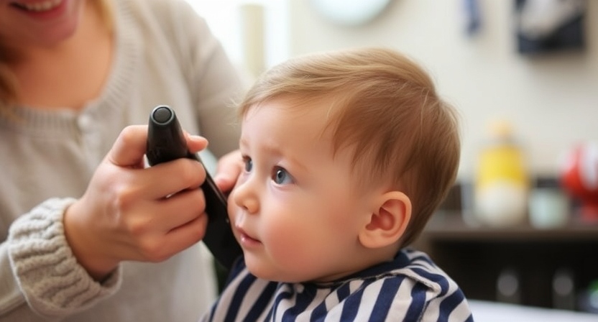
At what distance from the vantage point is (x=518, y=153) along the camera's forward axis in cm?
171

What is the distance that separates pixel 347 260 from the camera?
0.65 meters

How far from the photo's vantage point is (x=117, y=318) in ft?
2.64

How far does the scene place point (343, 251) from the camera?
0.64 m

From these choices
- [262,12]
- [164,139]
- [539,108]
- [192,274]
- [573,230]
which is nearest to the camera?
[164,139]

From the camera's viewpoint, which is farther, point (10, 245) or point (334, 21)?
point (334, 21)

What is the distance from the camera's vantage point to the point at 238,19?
2.12m

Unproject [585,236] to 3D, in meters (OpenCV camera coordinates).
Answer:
(0.68, 0.18, 1.48)

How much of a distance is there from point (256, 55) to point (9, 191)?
1402 mm

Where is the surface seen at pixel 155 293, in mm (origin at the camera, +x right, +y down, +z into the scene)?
(-193, 178, 841)

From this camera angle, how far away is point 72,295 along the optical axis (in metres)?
0.64

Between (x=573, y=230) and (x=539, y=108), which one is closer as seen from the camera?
(x=573, y=230)

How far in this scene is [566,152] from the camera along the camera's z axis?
1750 mm

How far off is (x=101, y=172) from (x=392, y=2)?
1.60 m

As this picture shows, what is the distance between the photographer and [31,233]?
2.11ft

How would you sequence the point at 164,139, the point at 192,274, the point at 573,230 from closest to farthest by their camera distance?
the point at 164,139 < the point at 192,274 < the point at 573,230

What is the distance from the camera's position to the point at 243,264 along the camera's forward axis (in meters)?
0.77

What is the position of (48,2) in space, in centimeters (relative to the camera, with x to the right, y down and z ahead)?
(-29, -19, 73)

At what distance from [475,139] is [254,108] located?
4.58 ft

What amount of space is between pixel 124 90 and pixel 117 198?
304mm

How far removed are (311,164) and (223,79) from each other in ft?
1.16

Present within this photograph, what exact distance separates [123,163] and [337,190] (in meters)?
0.21

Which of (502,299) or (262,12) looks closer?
(502,299)
